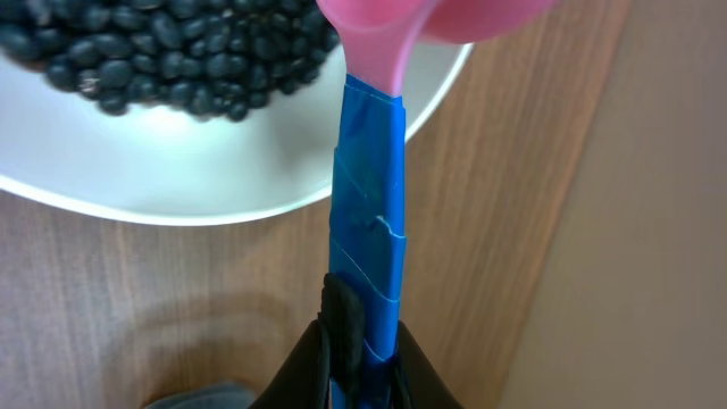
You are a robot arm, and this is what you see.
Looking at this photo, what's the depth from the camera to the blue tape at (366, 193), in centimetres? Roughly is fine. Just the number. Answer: 8
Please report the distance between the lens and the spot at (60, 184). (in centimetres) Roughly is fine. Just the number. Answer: 9
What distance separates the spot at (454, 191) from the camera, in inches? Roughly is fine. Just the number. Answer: 11
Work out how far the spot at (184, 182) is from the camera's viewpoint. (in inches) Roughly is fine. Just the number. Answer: 4
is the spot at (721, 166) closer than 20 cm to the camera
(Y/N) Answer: N.
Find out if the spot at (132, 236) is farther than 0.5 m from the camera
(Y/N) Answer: N.
